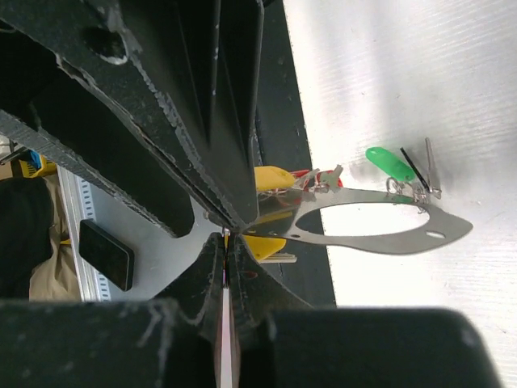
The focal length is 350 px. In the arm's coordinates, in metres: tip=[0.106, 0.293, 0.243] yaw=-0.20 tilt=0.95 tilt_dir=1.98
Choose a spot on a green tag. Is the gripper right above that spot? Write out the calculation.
Green tag: at (380, 157)
Going straight down, the gripper lands at: (382, 187)
Error right in the picture ≈ -0.002 m
Error up in the picture ≈ 0.029 m
Picture right, in the arm's axes = (cos(yaw), sin(yaw)) = (cos(-0.20), sin(-0.20)) = (0.980, -0.199)
Picture up, in the arm's axes = (-sin(yaw), cos(yaw)) = (0.199, 0.980)
Move = error right × picture right + error up × picture up = -0.002 × (0.980, -0.199) + 0.029 × (0.199, 0.980) = (0.004, 0.029) m
Goal = tip + move = (0.106, 0.293) + (0.004, 0.029) = (0.110, 0.322) m
Length of the move = √(0.004² + 0.029²) = 0.029 m
Lined up (within 0.02 m)? 0.029 ≥ 0.02, so no
